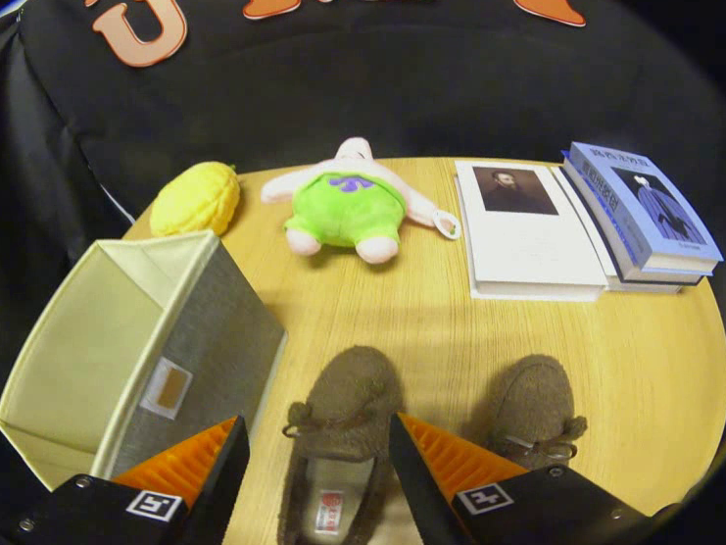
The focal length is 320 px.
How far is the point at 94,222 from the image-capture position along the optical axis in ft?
2.345

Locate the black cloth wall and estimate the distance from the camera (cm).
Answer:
(365, 91), 53.5 cm

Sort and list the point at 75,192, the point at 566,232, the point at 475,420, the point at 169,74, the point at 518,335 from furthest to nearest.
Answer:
the point at 75,192 > the point at 169,74 > the point at 566,232 > the point at 518,335 > the point at 475,420

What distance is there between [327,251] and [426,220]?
0.467 feet

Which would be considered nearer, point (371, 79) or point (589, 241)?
point (589, 241)

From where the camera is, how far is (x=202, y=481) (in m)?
0.073

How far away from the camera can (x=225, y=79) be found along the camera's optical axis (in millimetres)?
523

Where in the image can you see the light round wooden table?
(652, 384)

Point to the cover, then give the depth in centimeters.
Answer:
[528, 236], 35.5 centimeters

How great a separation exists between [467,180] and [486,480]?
457 millimetres

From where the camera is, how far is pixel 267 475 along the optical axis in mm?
234

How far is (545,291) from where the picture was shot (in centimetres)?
32.5

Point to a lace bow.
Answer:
[300, 417]

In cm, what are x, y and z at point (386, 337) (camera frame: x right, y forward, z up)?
(2.6, 33.1, -7.8)

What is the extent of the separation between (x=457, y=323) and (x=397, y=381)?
0.095 m

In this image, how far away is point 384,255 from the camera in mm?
353

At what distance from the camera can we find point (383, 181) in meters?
0.358

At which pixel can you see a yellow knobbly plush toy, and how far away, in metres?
(194, 198), 0.423 metres

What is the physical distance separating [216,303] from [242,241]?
0.922 feet

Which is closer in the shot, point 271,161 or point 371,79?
point 371,79

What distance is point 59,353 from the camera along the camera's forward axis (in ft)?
0.681

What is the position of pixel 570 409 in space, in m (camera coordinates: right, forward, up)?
(0.162, 0.184, -0.112)
